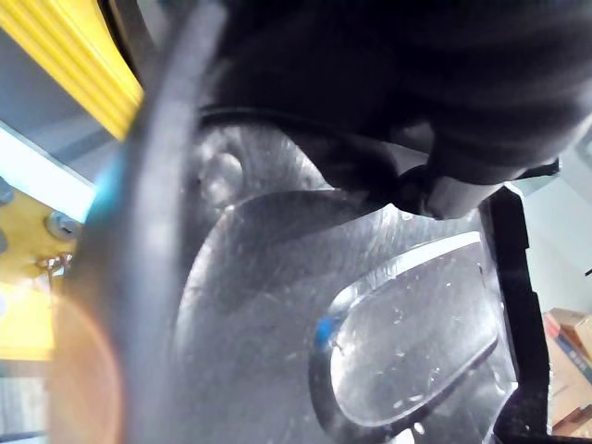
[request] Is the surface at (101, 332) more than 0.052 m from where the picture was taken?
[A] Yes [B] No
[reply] A
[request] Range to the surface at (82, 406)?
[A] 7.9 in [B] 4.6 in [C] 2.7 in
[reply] B
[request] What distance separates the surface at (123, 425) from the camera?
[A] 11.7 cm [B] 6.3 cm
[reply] A
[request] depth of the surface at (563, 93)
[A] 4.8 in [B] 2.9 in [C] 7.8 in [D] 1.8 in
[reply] A
